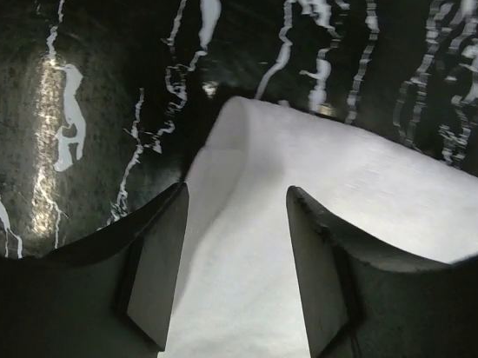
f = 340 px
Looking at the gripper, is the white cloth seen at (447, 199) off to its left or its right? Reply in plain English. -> For the white cloth, it's right.
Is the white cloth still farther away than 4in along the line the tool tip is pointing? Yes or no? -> no
